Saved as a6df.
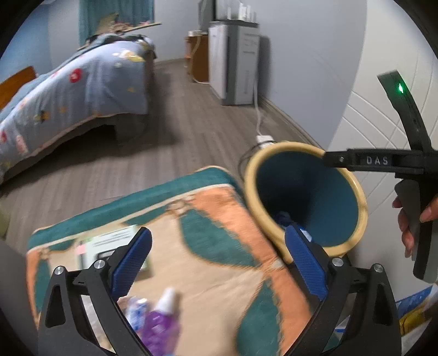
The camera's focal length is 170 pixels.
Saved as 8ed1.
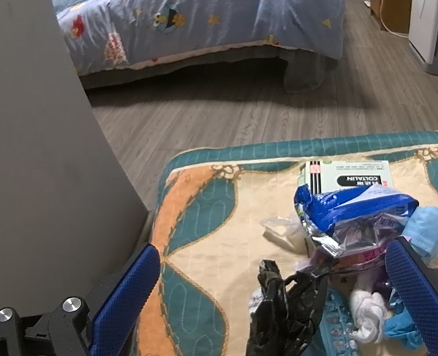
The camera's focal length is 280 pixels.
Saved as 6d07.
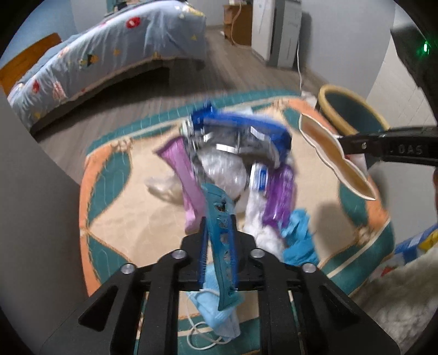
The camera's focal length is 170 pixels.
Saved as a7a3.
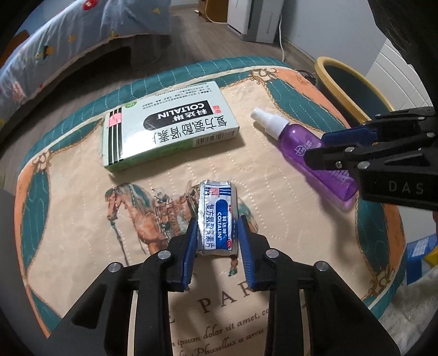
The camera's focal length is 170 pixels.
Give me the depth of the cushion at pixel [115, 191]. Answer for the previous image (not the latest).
23.3cm

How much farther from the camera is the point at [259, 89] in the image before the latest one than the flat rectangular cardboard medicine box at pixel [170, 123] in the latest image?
65.5cm

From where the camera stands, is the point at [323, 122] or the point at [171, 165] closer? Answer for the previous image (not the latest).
the point at [171, 165]

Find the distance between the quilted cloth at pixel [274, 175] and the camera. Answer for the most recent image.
14.7cm

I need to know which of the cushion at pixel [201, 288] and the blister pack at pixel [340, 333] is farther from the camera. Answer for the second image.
the cushion

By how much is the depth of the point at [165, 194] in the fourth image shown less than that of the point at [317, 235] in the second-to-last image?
5.5cm

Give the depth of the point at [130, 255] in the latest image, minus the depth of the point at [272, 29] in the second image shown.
-72.1cm

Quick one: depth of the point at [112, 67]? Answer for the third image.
59.5cm

